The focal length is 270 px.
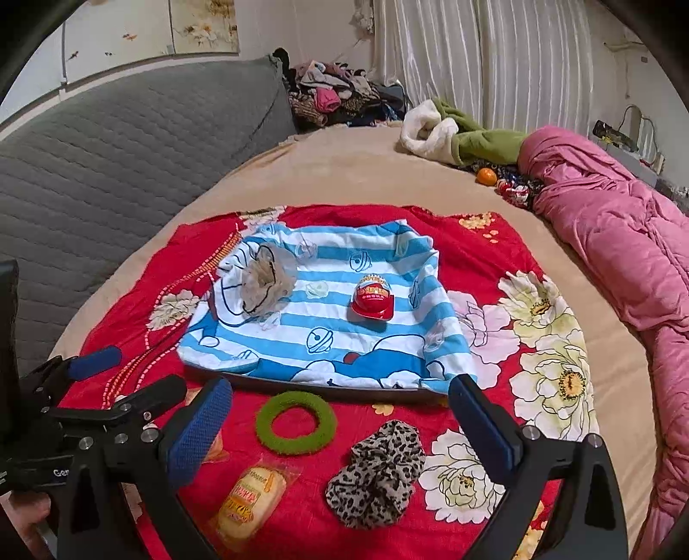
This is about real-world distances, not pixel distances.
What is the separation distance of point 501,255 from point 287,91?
1.70 metres

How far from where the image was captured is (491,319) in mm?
316

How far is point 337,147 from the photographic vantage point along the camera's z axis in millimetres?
989

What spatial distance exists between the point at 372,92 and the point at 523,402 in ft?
6.85

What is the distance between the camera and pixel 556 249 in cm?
42.3

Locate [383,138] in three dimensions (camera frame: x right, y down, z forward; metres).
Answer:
(0.198, -0.769, 1.074)

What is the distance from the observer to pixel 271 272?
14.00 inches

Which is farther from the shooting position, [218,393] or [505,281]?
[505,281]

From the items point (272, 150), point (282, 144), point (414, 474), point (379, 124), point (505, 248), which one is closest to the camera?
point (414, 474)

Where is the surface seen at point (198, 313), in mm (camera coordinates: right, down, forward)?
(-194, 16, 319)

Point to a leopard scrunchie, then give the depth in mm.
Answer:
[377,471], 183 mm

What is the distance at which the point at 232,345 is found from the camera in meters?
0.32

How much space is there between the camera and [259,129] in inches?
43.15

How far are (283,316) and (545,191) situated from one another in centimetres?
66.3

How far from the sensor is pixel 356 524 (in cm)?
16.5

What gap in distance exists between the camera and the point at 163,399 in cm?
11.6

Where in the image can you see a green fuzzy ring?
(296, 423)

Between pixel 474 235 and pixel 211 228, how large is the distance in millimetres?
559

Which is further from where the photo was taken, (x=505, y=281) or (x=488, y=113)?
(x=488, y=113)
